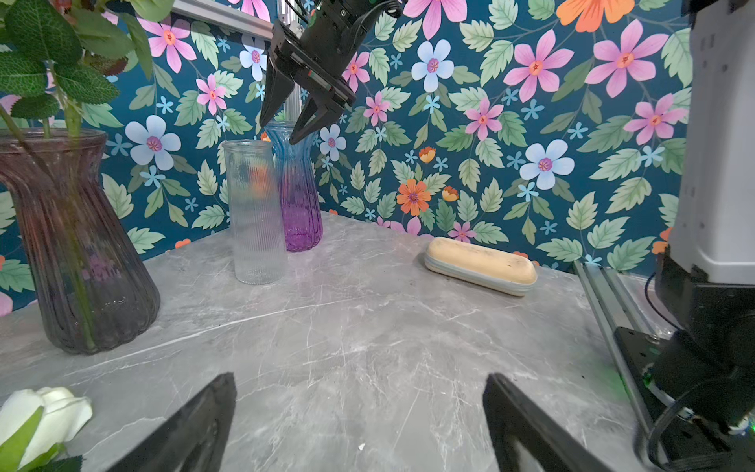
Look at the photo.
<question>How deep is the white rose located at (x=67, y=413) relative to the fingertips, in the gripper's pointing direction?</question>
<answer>72 mm</answer>
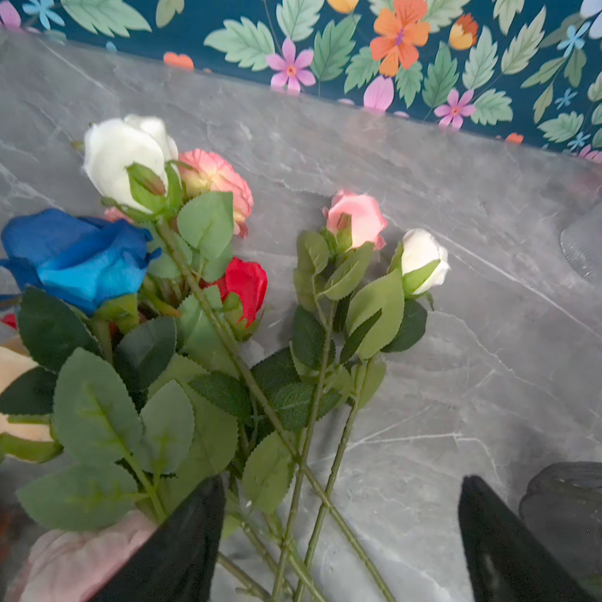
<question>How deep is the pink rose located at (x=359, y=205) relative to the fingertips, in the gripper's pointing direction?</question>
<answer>235 mm</answer>
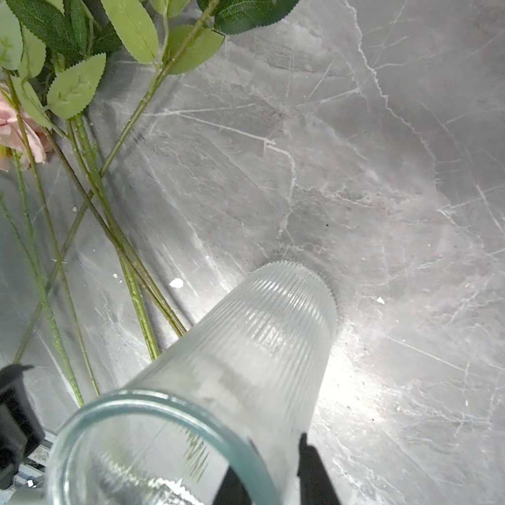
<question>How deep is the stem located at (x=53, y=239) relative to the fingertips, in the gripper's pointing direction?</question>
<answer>234 mm</answer>
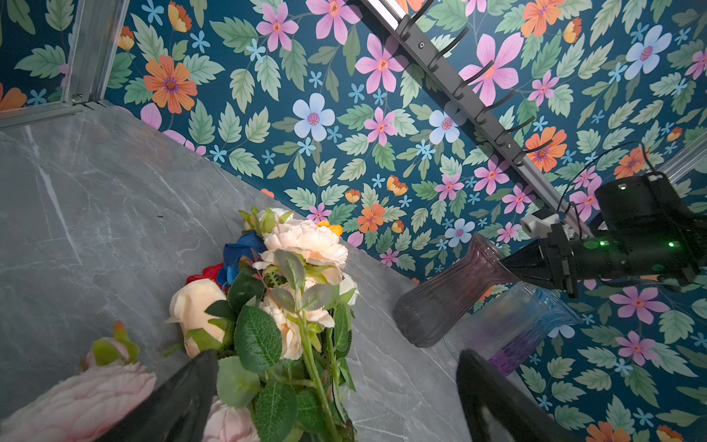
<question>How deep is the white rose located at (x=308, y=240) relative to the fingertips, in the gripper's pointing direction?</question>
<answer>109 mm</answer>
